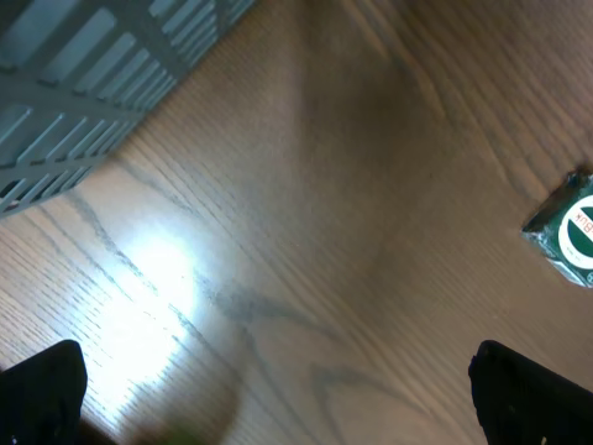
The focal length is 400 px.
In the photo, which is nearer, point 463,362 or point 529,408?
point 529,408

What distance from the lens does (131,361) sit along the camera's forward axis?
0.320m

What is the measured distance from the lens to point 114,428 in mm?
327

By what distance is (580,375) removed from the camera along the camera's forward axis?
1.170ft

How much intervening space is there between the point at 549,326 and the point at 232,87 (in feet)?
1.069

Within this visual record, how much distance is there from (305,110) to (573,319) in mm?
285

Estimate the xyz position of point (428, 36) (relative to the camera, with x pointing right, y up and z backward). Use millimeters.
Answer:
(98, 139, -305)

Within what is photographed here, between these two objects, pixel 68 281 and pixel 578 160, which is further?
pixel 578 160

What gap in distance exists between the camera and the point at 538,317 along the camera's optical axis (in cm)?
34.5

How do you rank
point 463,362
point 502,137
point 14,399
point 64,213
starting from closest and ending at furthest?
point 14,399
point 64,213
point 502,137
point 463,362

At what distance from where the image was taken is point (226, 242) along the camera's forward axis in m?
0.313

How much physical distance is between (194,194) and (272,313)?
0.371ft

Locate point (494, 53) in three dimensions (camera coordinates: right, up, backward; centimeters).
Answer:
(15.0, 12.8, -31.1)

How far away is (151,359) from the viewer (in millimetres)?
321

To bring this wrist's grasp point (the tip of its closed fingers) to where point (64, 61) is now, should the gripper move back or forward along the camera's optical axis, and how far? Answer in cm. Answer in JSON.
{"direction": "forward", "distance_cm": 1.9}

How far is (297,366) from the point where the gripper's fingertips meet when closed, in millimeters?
253

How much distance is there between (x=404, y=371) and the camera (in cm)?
34.2

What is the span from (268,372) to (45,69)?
283 mm

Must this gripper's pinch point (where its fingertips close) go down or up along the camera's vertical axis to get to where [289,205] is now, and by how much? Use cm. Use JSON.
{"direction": "up", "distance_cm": 4.7}

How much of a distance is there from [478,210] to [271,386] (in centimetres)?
22.2

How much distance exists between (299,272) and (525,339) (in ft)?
0.662

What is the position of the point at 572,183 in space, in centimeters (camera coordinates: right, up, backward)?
(21.5, 3.0, -32.3)

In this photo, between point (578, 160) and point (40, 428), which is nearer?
point (40, 428)

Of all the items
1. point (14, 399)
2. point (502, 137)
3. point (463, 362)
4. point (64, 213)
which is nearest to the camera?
point (14, 399)

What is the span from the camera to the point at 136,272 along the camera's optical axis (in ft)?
1.016

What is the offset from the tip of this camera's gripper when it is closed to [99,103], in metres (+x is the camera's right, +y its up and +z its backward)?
(-0.078, 0.085, -0.071)

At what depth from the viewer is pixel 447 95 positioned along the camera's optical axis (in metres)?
0.312
